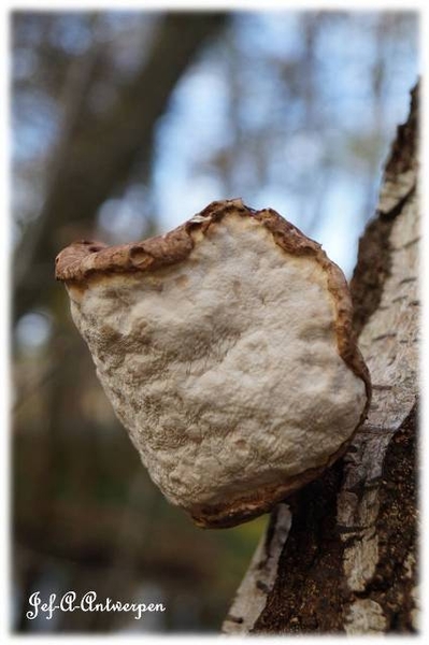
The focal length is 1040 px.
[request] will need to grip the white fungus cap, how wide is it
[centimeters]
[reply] approx. 10.0 cm
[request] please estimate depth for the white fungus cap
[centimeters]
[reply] approx. 36.3 cm
